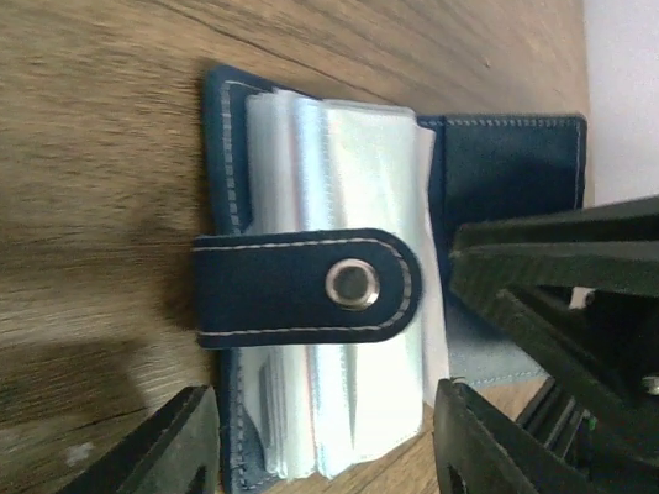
Still short of the whole card holder @ (500, 166) after the jaws advance 0.04 m straight ahead?
Answer:
yes
how far is the whole card holder @ (500, 166) off the gripper centerline, left or right? Report lengths in meters. Number only. Use signs: + is left.
Answer:
-0.064
As the gripper's camera sees it, which way, up or down, to aim at the whole card holder @ (500, 166)?
Answer:
up
